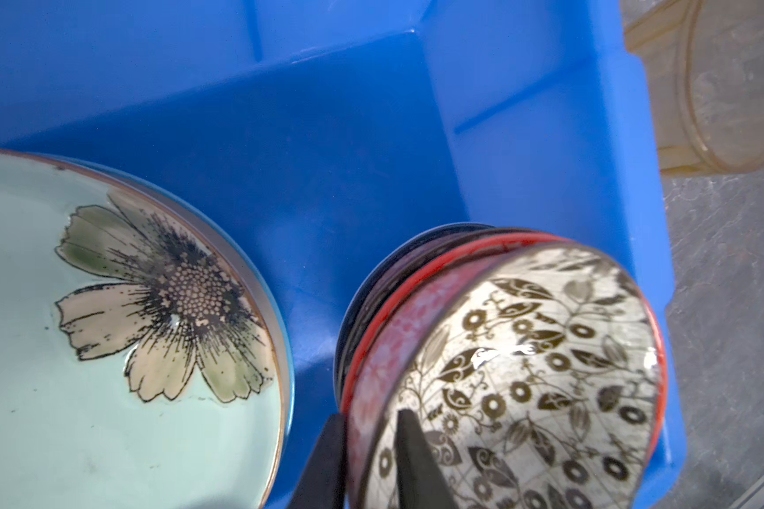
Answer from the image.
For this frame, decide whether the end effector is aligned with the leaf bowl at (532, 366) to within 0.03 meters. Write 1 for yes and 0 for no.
0

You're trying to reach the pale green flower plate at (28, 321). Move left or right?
Left

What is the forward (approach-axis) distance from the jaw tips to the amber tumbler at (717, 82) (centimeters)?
7.6 centimeters

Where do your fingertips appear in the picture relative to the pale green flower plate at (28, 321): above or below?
Below

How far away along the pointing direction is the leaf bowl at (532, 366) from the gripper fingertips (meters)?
0.033 meters

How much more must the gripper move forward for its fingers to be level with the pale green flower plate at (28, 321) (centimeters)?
3.7 centimeters

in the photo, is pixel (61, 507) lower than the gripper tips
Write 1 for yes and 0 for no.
1

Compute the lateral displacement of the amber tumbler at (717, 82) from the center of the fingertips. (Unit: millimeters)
146 millimeters right

